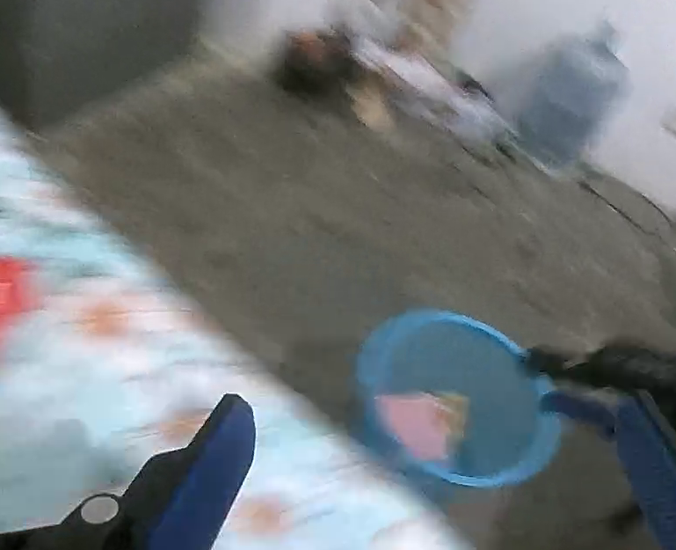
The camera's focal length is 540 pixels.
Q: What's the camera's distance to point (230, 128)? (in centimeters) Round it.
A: approximately 124 centimeters
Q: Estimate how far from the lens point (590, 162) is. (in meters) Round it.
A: approximately 1.62 meters
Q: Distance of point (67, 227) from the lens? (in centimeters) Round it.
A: approximately 30 centimeters
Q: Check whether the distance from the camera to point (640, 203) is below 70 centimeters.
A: no
